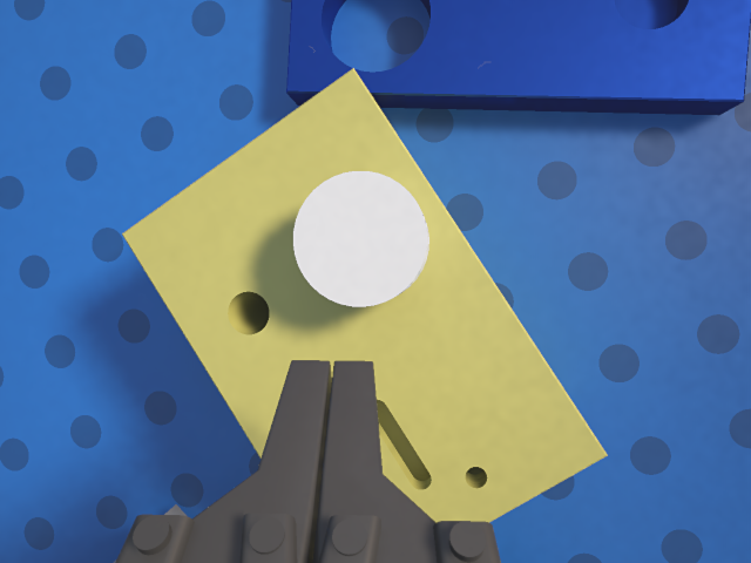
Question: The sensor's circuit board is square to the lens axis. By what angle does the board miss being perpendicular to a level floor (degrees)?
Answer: 82 degrees

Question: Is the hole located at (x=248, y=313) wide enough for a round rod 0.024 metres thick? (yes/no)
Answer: No

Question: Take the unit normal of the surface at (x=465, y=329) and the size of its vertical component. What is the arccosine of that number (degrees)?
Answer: 0 degrees

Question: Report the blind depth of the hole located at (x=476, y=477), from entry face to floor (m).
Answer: 0.009 metres

